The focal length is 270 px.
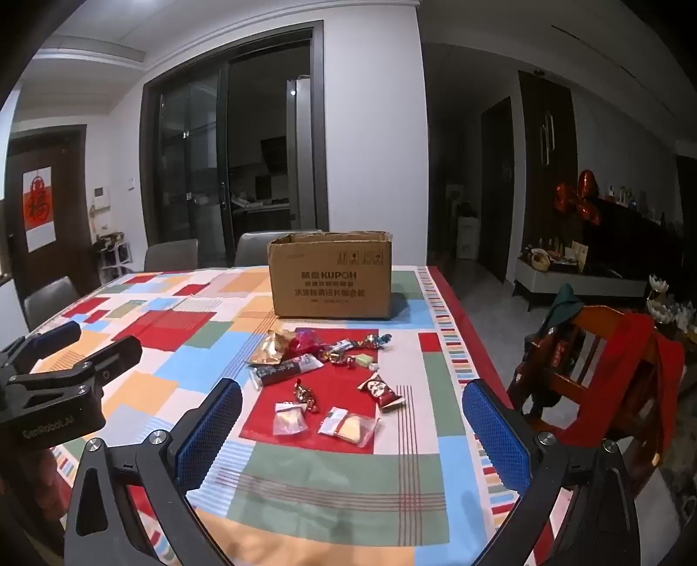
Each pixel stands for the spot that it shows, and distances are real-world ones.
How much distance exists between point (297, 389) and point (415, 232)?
1.408 m

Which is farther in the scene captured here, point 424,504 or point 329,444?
point 329,444

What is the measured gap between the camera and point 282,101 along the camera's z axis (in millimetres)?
2973

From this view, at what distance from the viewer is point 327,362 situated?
16.07 inches

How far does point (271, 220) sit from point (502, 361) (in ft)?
10.977

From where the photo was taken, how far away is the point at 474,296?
240.8cm

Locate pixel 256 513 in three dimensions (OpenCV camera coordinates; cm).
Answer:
(-9.0, 20.0, 17.9)

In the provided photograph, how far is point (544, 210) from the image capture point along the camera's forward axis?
6.521ft

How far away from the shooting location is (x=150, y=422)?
0.262 m

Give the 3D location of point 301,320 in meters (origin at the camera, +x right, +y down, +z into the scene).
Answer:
(-0.103, 0.042, 0.535)

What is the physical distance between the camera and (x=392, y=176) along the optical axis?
4.700 feet

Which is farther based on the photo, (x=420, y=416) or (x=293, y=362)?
(x=293, y=362)

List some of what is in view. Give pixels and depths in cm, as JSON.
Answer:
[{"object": "snacks", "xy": [337, 358], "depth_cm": 39.4}, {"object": "table", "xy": [170, 330], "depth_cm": 49.7}, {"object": "red-and-white packet", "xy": [381, 389], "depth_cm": 32.0}, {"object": "gold bag", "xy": [272, 348], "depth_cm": 38.9}, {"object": "open cardboard box", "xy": [330, 278], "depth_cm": 49.6}, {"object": "wooden chair", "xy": [577, 381], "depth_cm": 43.3}]

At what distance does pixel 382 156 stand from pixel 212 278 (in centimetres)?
114.3

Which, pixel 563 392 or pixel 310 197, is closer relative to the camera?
pixel 563 392

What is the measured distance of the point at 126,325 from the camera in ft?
1.689

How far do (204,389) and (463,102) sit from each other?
4.107 metres

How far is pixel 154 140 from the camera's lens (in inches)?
57.50
